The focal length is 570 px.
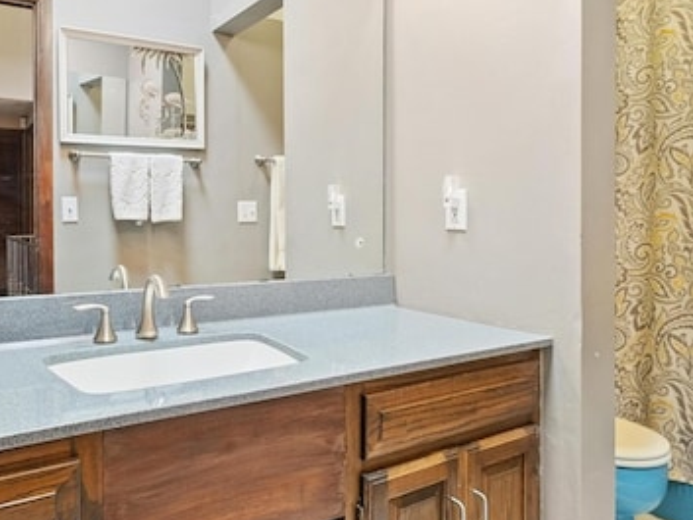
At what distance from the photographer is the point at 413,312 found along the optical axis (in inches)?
69.3

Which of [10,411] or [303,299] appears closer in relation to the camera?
[10,411]

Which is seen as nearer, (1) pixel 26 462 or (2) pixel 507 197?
(1) pixel 26 462

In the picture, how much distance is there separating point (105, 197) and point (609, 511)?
1444 millimetres

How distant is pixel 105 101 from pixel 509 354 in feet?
3.86

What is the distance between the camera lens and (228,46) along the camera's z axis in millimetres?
1624

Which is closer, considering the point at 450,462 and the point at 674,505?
the point at 450,462

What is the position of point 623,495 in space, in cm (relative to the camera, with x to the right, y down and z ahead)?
(83, 72, 198)

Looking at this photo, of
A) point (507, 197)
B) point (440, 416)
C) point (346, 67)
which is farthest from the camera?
point (346, 67)

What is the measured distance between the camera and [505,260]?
153 centimetres

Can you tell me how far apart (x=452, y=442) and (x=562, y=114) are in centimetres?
77

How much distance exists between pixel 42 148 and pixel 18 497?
0.88 m

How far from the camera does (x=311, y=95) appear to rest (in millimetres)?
1784

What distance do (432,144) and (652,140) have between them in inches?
44.7

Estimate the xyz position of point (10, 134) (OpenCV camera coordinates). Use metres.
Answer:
(-0.81, -0.30, 1.26)

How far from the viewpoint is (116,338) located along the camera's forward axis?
1.28m

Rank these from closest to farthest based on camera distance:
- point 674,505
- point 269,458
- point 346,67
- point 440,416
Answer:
point 269,458
point 440,416
point 346,67
point 674,505

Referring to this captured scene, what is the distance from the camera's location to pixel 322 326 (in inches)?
60.2

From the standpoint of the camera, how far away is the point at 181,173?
158 centimetres

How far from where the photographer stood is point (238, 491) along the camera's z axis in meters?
0.97

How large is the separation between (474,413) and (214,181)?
0.92 m

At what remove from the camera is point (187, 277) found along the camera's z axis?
1540 mm

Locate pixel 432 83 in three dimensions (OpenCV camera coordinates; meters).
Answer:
(0.24, -0.52, 1.68)
